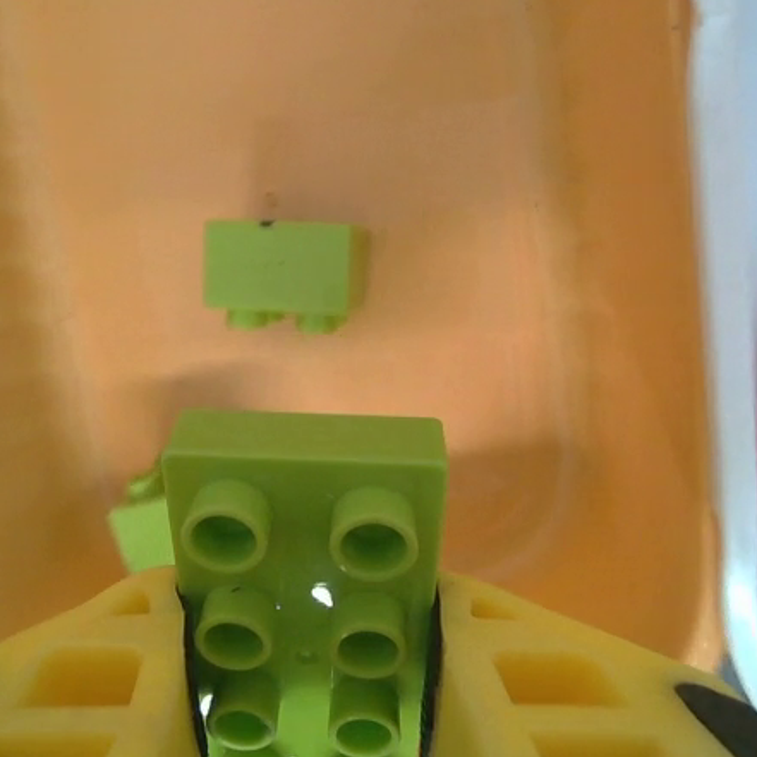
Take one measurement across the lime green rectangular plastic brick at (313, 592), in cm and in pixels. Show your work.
Physical size ~ 3.1 cm
Edge pixels: (181, 592), (435, 592)
Size in pixels = 435 - 181 = 254 px
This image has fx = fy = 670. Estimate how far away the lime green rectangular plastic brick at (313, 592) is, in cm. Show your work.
Distance = focal length * physical size / size in pixels = 670 * 3.1 / 254 = 8.2 cm
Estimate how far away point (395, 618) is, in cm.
7.8
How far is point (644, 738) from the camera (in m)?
0.056
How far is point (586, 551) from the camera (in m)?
0.157
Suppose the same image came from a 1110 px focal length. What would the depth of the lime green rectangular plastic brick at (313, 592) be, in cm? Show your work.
Distance = focal length * physical size / size in pixels = 1110 * 3.1 / 254 = 13.5 cm
